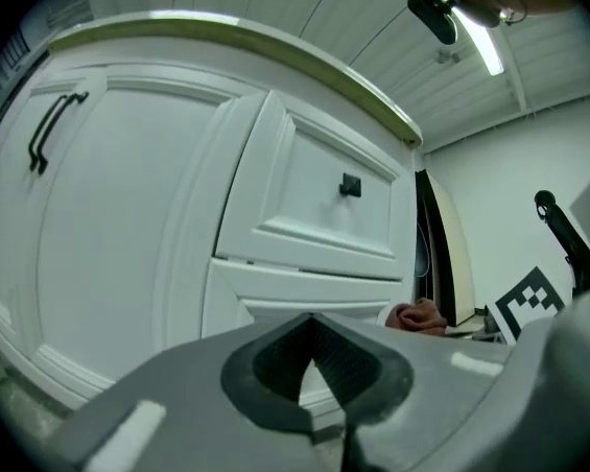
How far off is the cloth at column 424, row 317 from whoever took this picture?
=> 13.6 cm
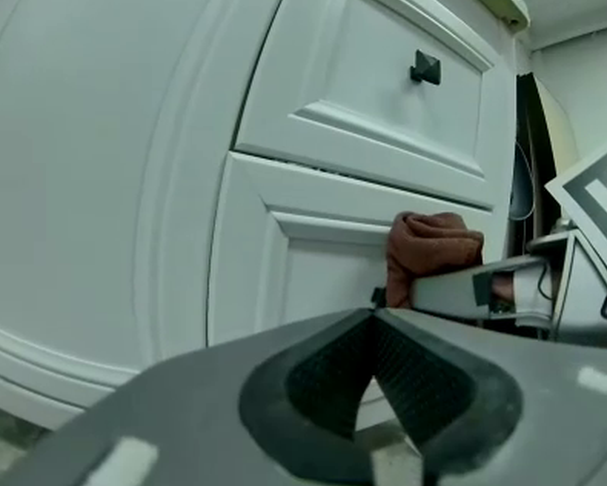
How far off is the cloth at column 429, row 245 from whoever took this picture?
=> 14.0 cm
